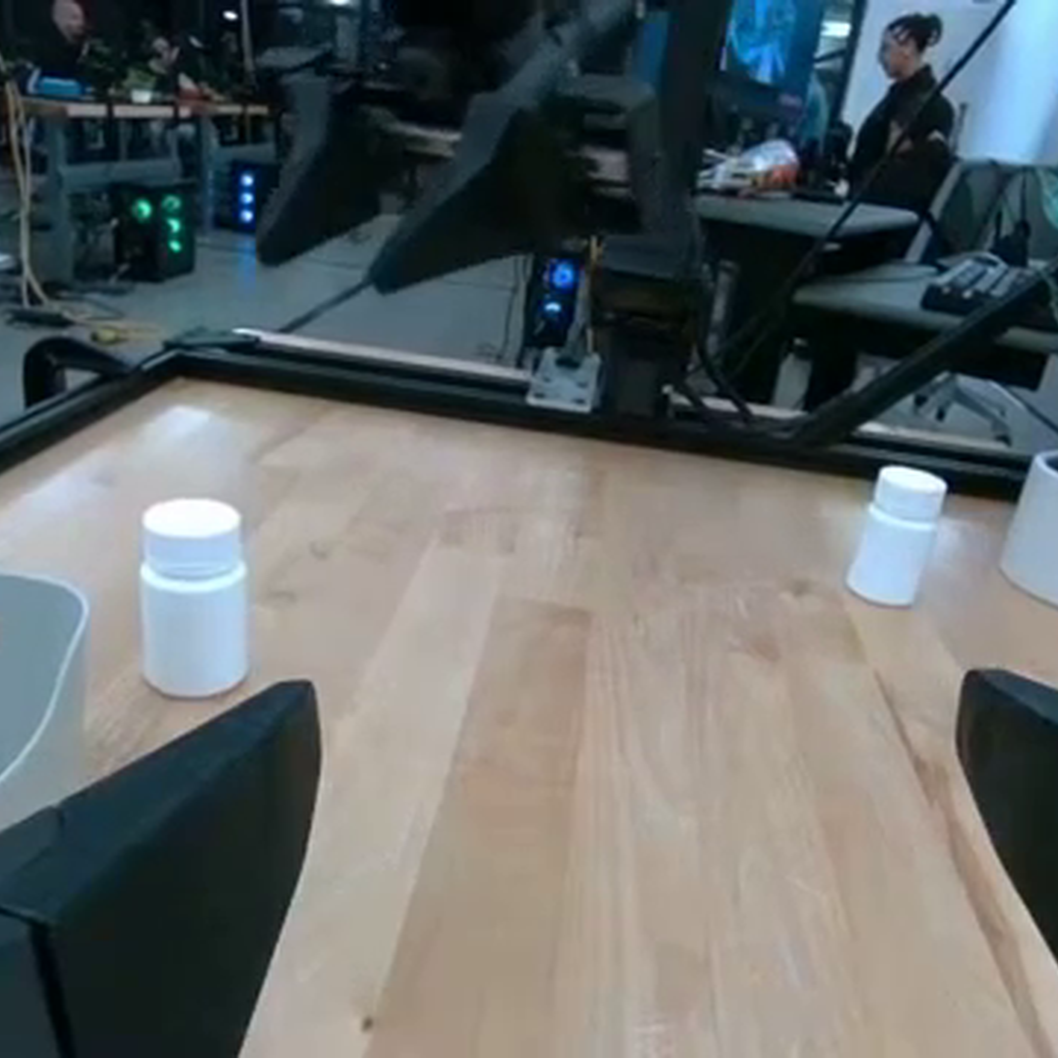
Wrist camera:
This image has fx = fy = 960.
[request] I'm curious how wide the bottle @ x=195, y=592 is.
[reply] 3.8 centimeters
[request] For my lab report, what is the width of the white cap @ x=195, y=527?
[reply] 3.5 centimeters
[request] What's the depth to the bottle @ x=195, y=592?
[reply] 36.4 centimeters
